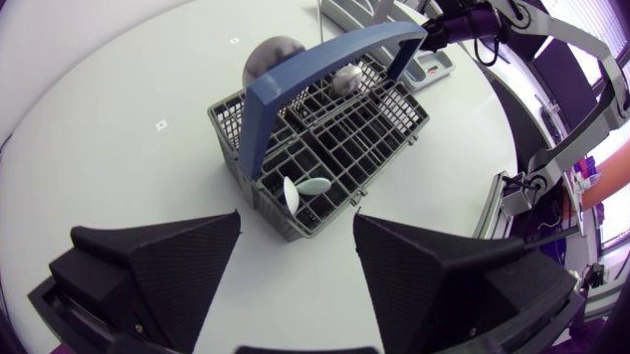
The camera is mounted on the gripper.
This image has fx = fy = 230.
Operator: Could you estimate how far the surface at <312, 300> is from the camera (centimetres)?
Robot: I'd say 26.1 centimetres.
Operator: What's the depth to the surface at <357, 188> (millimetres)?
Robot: That's 193 millimetres.
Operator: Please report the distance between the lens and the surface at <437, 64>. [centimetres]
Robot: It's roughly 53.6 centimetres from the lens.
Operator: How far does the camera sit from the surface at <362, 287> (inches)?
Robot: The depth is 11.1 inches.
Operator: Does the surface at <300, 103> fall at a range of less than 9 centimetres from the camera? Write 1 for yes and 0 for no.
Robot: 0
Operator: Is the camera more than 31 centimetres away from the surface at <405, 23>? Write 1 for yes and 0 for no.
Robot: 0
